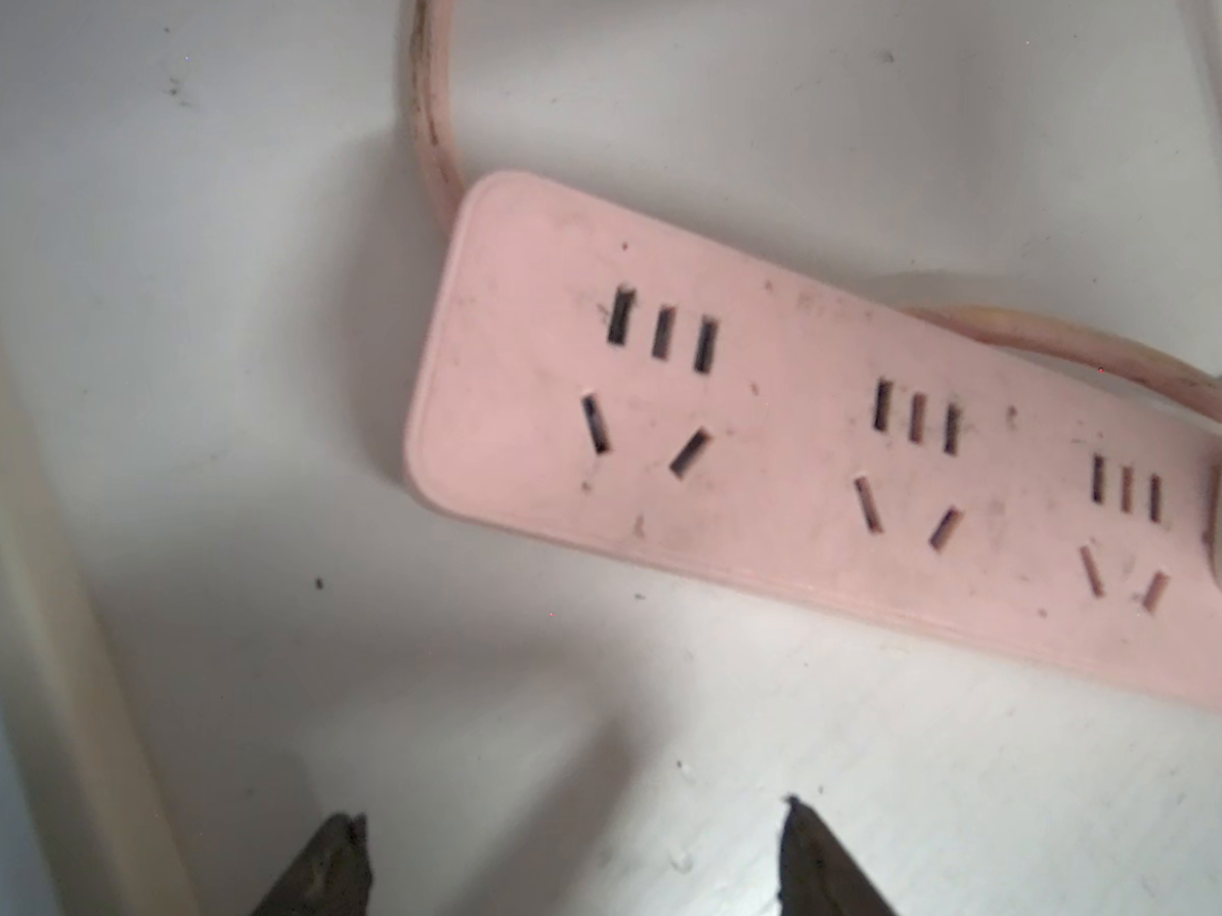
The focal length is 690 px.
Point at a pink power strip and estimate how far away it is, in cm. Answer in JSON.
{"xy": [675, 408], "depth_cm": 9.5}
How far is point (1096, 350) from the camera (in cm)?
14.5
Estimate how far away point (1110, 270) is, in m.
0.16
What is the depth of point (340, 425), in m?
0.11
